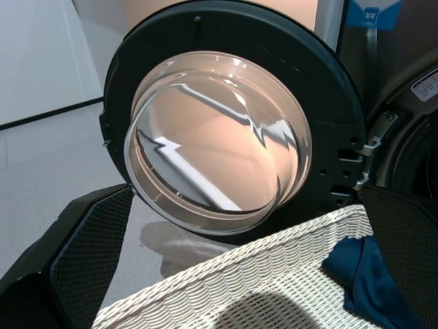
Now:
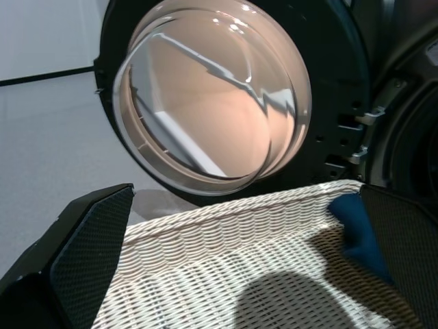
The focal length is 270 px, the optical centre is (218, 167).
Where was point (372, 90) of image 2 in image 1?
[367, 124]
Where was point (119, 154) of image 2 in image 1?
hidden
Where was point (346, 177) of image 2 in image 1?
[352, 202]
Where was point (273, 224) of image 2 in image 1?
[289, 259]
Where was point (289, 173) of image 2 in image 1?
[297, 204]
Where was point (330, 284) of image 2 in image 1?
[351, 313]
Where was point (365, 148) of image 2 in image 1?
[367, 174]
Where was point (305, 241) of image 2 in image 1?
[321, 271]
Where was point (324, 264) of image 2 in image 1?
[342, 294]
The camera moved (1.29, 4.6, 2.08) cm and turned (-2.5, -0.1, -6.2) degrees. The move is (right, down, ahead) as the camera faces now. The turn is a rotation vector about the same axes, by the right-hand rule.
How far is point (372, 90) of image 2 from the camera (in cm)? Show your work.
Match in image 1: (367, 124)
Lens distortion: small
Corrected for the turn = (367, 124) rotated by (2.5, 0.1, 6.2) degrees = (373, 128)
Disparity in y = 128 − 90 = 38 px
Pixels from centre = 128 − 167 = -39 px
Depth = (focal length × move down − pixels from centre × move ahead) ÷ disparity = (270 × 4.6 − (-39) × 2.08) ÷ 38 = (1242 − (-81.12)) ÷ 38 = 1323.12 ÷ 38 = 34.8 cm
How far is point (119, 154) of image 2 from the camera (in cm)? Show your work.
Match in image 1: hidden, so can't triangulate
Depth by eye ≈ 102.5 cm
